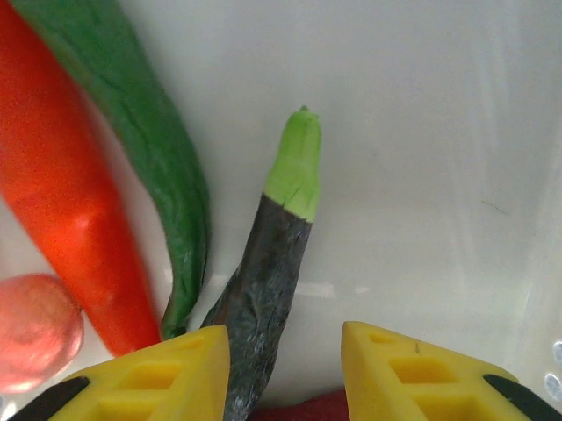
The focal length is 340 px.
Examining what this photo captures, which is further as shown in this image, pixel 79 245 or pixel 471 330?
pixel 471 330

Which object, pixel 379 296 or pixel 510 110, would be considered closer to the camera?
pixel 510 110

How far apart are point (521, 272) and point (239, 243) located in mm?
118

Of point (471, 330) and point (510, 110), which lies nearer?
point (510, 110)

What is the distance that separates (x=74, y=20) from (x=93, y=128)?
0.128ft

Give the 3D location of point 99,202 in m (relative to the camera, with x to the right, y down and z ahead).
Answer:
(-0.067, -0.003, 0.125)

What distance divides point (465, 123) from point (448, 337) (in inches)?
3.66

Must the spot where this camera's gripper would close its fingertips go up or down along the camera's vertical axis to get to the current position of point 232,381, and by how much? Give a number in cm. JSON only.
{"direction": "down", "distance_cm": 2.8}

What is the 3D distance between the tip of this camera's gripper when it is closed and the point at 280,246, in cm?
3.1

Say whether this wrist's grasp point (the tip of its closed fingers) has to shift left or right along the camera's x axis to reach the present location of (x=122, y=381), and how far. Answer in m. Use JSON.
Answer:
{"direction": "left", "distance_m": 0.031}

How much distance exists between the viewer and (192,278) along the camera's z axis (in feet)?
0.435

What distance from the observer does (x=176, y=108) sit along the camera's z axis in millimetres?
131

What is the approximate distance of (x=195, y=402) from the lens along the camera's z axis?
6.2 cm

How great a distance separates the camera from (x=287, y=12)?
0.119 meters

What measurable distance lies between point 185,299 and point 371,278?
0.254 feet

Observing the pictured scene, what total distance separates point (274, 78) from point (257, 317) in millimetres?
87

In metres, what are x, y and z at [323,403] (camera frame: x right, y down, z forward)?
(0.020, 0.092, 0.162)

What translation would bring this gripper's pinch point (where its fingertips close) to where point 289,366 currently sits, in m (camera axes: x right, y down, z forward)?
(0.002, 0.038, 0.069)

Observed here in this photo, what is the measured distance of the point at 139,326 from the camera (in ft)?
0.466

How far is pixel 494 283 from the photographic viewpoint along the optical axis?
14.3 cm

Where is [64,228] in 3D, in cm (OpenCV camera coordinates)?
(-7.7, 0.6, 12.0)

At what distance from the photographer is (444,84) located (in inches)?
4.82

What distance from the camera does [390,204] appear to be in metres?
0.137

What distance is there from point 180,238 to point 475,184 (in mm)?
113

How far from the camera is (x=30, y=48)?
11.0cm
